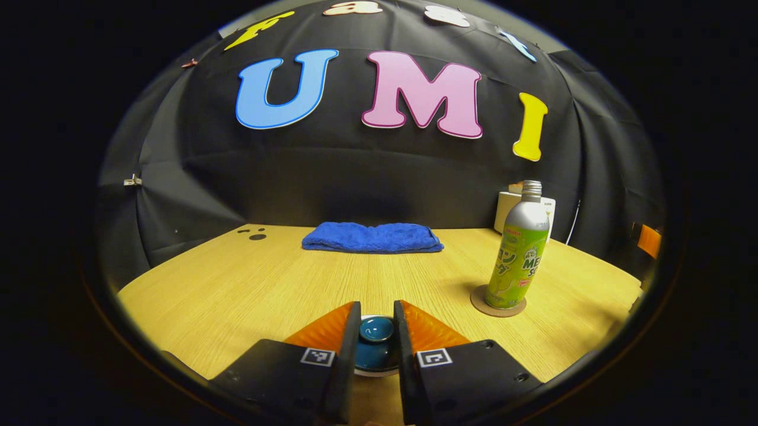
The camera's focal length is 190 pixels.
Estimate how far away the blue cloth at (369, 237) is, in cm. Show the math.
True span: about 32.8 cm
Edge pixels: (305, 237), (438, 239)
Span in the image = sqrt((438 - 305)^2 + (239 - 237)^2) = 133 px
Distance from the camera = focal length * true span / span in the image = 190 * 32.8 / 133 = 46.9 cm
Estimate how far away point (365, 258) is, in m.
0.399
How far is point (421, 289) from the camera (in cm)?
27.9
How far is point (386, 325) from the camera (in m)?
0.116
